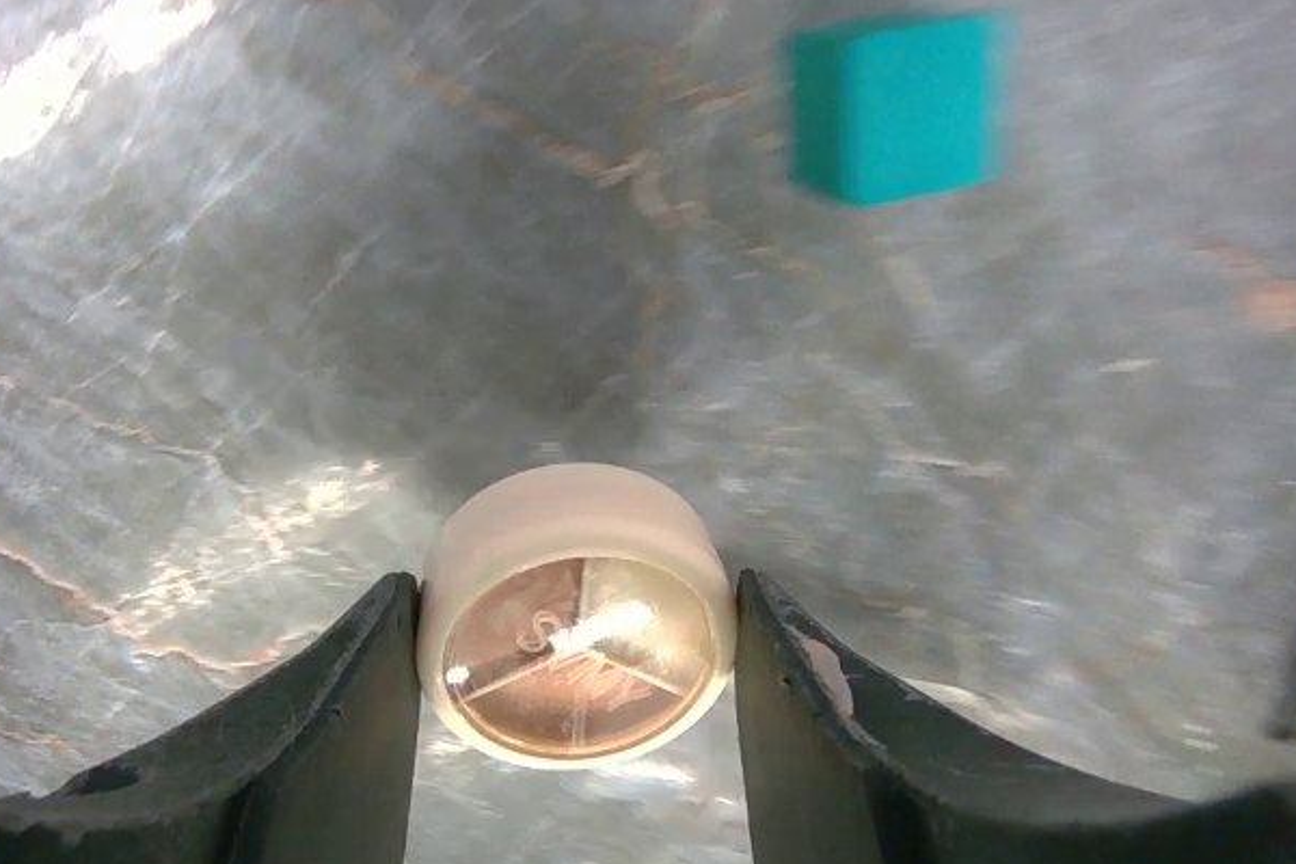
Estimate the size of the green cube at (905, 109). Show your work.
True size ~ 3.1 cm
Endpoints: (794, 112), (995, 108)
Size in pixels = sqrt((995 - 794)**2 + (112 - 108)**2) = 201 px
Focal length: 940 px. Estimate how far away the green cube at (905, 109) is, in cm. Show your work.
Distance = focal length * true size / size in pixels = 940 * 3.1 / 201 = 14.5 cm
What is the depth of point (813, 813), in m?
0.09
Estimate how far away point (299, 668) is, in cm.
10.3
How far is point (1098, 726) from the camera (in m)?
0.26
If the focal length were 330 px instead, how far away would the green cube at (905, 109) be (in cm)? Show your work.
Distance = focal length * true size / size in pixels = 330 * 3.1 / 201 = 5.1 cm
